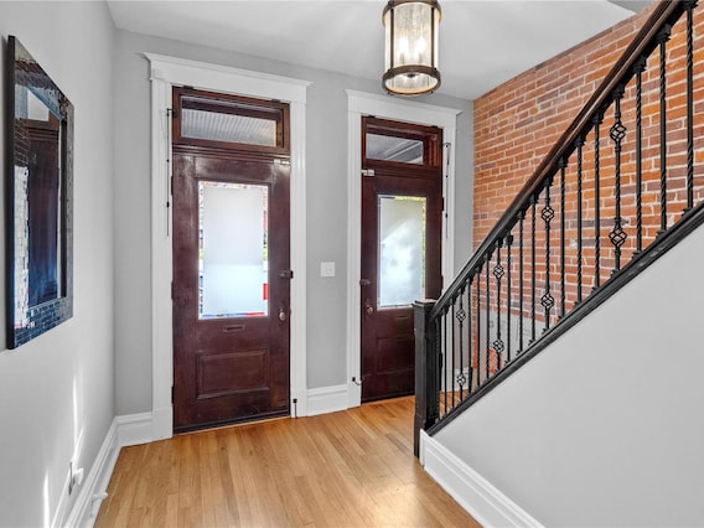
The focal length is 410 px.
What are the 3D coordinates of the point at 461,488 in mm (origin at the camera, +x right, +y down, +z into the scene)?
(587, 1202, 2169)

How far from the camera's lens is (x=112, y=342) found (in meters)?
2.83

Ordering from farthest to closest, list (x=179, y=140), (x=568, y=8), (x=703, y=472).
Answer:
(x=179, y=140) → (x=568, y=8) → (x=703, y=472)

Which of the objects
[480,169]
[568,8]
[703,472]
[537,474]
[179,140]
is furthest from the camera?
[480,169]

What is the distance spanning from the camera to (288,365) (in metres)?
3.38

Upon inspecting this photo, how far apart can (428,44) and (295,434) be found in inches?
106

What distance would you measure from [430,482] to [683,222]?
1.92m

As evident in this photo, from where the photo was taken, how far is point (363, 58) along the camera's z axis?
3.24 metres

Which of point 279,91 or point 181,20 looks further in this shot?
point 279,91

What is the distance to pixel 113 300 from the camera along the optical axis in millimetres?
2863

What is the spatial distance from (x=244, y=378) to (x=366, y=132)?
233 centimetres

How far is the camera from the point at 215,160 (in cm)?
313

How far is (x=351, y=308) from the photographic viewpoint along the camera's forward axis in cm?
357

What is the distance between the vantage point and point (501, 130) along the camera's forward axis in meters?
3.73

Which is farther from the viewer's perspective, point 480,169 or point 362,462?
point 480,169

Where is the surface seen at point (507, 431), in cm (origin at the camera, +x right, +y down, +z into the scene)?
(73, 79, 190)

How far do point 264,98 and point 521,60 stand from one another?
207 cm

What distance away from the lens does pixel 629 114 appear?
263cm

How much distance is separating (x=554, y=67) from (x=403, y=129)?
132cm

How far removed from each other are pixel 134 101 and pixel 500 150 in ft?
9.88

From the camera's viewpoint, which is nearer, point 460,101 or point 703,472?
point 703,472

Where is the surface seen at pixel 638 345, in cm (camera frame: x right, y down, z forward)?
(94, 27, 131)

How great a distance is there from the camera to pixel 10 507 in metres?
1.25
